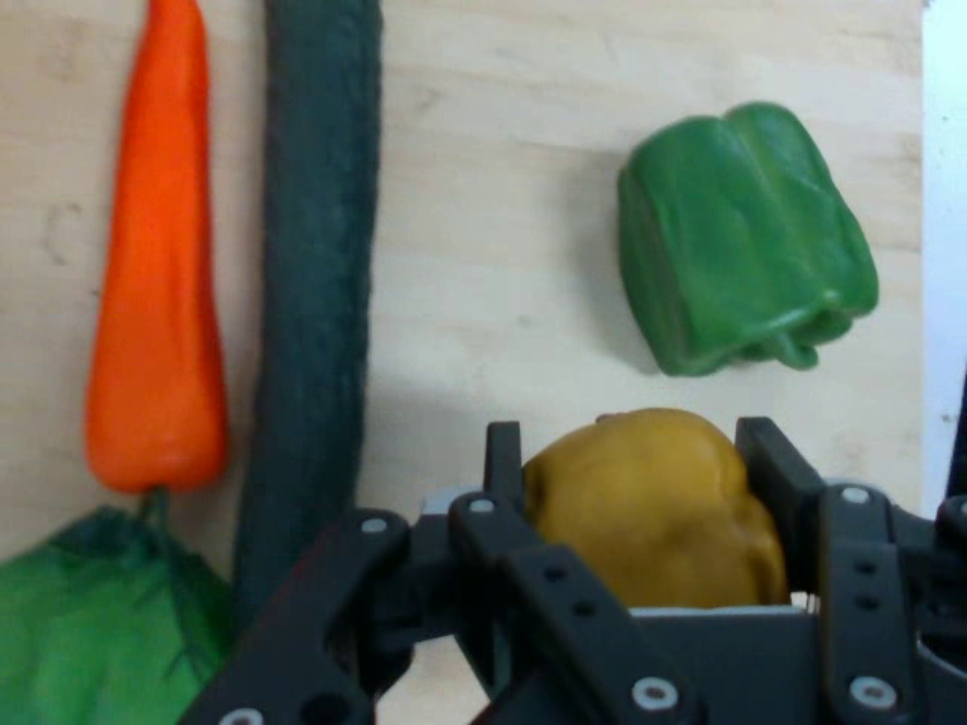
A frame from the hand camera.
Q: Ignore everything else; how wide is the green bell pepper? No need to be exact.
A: 76 mm
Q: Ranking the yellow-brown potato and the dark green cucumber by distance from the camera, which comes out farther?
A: the dark green cucumber
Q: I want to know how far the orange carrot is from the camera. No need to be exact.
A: 281 mm
